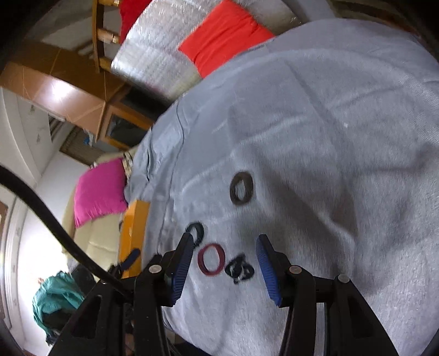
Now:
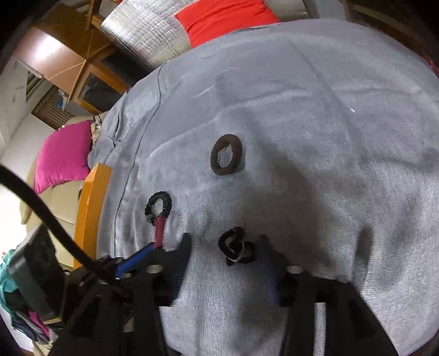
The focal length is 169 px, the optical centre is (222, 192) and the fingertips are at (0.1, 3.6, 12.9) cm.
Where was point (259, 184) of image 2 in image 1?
[269, 210]
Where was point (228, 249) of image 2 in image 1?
[248, 265]
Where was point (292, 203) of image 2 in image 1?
[294, 224]
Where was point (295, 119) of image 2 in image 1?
[294, 148]
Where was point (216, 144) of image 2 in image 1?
[233, 180]
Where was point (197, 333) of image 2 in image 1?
[225, 335]
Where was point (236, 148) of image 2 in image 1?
[247, 183]
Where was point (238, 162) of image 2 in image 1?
[250, 193]
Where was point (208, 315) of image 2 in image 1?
[235, 319]
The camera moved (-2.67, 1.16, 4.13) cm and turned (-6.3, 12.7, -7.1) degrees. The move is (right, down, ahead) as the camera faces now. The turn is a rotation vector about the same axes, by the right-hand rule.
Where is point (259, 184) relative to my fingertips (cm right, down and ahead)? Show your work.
In image 1: (269, 210)
Lens distortion: small
Without the rotation = (269, 210) rotated by (6.3, -12.7, 7.1) degrees = (229, 194)
Shift in x = 229 − 259 = -30 px
Pixels from centre = 229 − 222 = 7 px
Depth = (focal length × move right − pixels from centre × move ahead) ÷ shift = (169 × (-2.67) − 7 × 4.13) ÷ (-30) = (-451.23 − 28.91) ÷ (-30) = -480.14 ÷ (-30) = 16.0 cm
Right of the camera = (x − centre x) × depth ÷ focal length = (259 − 222) × 16.0 ÷ 169 = 3.5 cm
Down from the camera = (y − centre y) × depth ÷ focal length = (184 − 192) × 16.0 ÷ 169 = -0.8 cm
From the fingertips = (right, down, depth) − fingertips = (3.5, -0.8, 16.0) − (0.1, 3.6, 12.9) = (3.4, -4.4, 3.1) cm
Is that point where the fingertips would close? no
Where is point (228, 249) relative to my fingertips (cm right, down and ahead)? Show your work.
In image 1: (248, 265)
Lens distortion: small
Without the rotation = (248, 265) rotated by (6.3, -12.7, 7.1) degrees = (202, 244)
Shift in x = 202 − 228 = -26 px
Pixels from centre = 202 − 222 = -20 px
Depth = (focal length × move right − pixels from centre × move ahead) ÷ shift = (169 × (-2.67) − (-20) × 4.13) ÷ (-26) = (-451.23 − (-82.6)) ÷ (-26) = -368.63 ÷ (-26) = 14.2 cm
Right of the camera = (x − centre x) × depth ÷ focal length = (228 − 222) × 14.2 ÷ 169 = 0.5 cm
Down from the camera = (y − centre y) × depth ÷ focal length = (249 − 192) × 14.2 ÷ 169 = 4.8 cm
From the fingertips = (right, down, depth) − fingertips = (0.5, 4.8, 14.2) − (0.1, 3.6, 12.9) = (0.4, 1.2, 1.3) cm
Is that point where the fingertips would close? maybe
